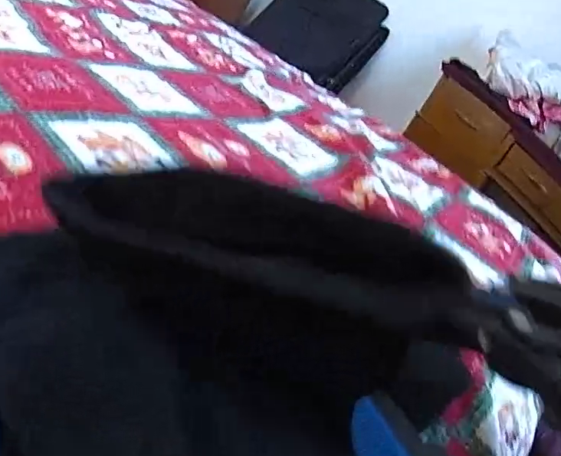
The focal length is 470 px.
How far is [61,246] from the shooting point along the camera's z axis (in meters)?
0.16

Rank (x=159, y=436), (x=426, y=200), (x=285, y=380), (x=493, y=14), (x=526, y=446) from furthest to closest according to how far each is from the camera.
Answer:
1. (x=493, y=14)
2. (x=426, y=200)
3. (x=526, y=446)
4. (x=285, y=380)
5. (x=159, y=436)

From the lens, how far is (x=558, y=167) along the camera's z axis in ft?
4.46

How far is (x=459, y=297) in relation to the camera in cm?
14.1

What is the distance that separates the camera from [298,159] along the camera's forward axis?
41.0 cm

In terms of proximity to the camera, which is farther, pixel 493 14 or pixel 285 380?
pixel 493 14

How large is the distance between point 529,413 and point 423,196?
24.2cm

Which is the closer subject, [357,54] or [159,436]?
[159,436]

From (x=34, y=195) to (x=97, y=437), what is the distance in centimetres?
12.5

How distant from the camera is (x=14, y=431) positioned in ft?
0.34

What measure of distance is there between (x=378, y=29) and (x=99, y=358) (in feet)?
7.46

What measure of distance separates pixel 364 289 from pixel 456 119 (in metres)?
1.52

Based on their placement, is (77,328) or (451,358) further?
(451,358)

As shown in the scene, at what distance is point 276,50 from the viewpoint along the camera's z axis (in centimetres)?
217.8

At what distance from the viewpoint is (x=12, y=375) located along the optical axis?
11.3 cm

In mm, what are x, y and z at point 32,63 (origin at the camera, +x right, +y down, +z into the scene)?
(-180, -129, 303)

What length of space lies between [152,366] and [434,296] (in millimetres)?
94

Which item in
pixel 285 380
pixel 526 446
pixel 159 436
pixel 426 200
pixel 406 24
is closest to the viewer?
pixel 159 436

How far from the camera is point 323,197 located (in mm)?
370

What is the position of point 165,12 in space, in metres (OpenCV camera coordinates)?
(-0.161, -0.335, 0.652)

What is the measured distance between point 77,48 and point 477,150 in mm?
1392

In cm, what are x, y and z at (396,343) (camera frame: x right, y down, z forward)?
(3.9, 3.6, 14.6)

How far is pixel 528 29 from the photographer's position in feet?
5.86
